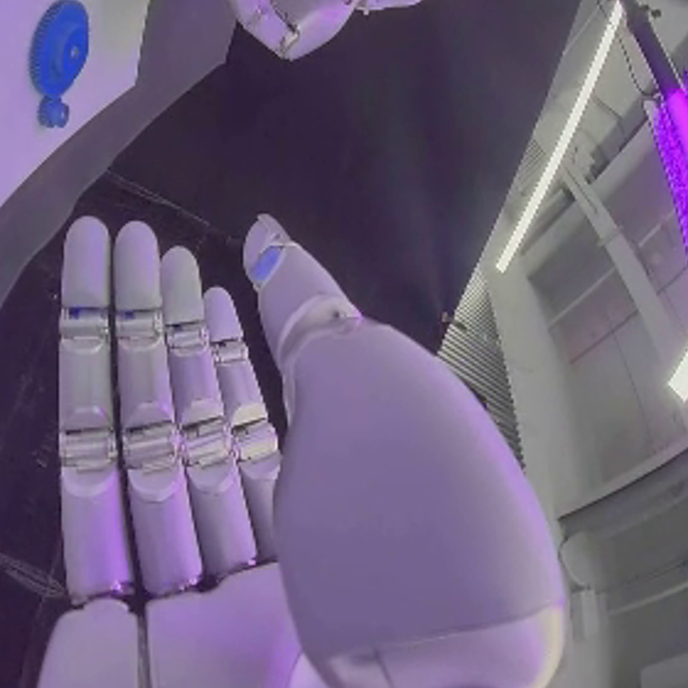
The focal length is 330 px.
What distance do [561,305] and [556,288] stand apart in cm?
13.9

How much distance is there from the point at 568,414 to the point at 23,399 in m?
2.880

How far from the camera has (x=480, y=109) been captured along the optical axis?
1.051 m

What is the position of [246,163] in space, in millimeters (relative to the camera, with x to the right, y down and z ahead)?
(-275, -423, 886)

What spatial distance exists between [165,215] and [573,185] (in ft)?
10.504

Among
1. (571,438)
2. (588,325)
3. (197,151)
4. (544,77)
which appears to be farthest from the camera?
(588,325)

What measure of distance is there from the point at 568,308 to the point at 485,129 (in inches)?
82.59

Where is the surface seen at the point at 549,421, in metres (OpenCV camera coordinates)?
(1.317, 0.381, 1.880)

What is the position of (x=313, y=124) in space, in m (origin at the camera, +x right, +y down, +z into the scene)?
(-0.084, -0.525, 0.906)

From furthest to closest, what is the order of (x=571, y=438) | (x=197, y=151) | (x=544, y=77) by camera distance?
(x=571, y=438) → (x=544, y=77) → (x=197, y=151)

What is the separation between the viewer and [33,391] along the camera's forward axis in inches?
21.20

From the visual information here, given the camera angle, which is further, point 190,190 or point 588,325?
point 588,325

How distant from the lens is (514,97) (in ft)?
3.495

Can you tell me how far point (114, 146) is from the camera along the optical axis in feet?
1.053

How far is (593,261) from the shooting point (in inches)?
97.06

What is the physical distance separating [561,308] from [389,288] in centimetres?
224.6

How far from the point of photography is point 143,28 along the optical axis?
261mm

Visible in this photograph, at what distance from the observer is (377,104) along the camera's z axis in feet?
3.087

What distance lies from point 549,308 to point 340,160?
2565 millimetres

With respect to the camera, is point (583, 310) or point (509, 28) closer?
point (509, 28)

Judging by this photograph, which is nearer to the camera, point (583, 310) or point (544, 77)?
point (544, 77)

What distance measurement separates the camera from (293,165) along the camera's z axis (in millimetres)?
945

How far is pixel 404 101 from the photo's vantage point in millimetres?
963
